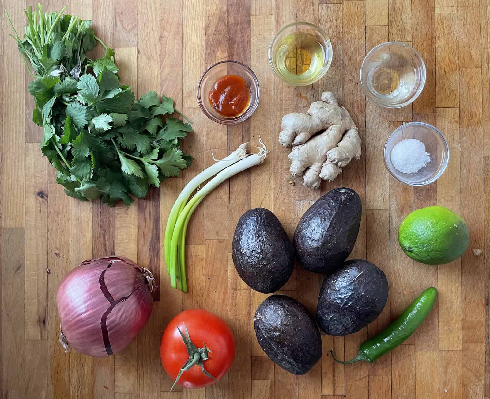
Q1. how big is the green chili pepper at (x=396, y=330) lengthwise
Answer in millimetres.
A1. 115 mm.

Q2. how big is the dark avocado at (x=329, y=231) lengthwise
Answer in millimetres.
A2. 85 mm.

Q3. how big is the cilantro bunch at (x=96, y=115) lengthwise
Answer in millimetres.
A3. 216 mm.

